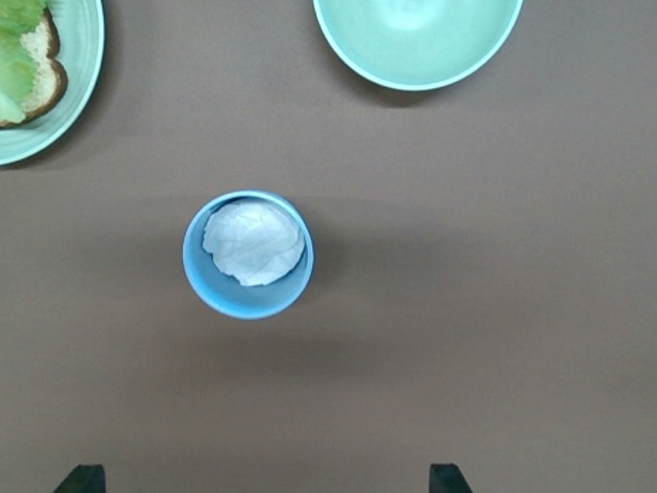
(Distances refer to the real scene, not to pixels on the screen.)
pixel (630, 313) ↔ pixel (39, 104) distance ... 48.8 centimeters.
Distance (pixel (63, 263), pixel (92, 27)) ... 18.0 centimeters.
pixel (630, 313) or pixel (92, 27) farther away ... Pixel (630, 313).
